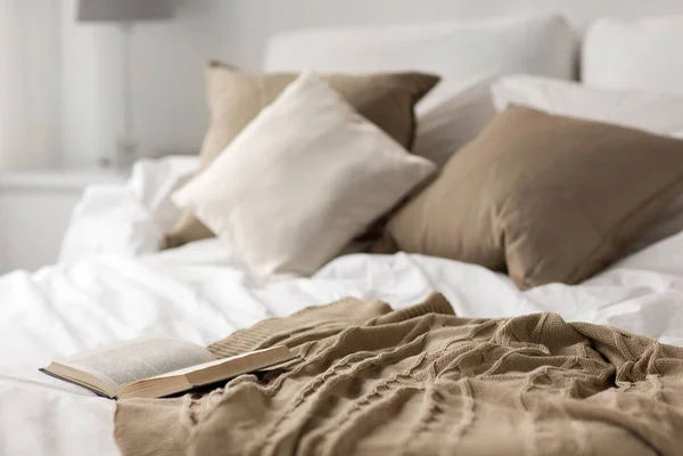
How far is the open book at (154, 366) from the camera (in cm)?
130.2
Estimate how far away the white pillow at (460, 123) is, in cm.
251.0
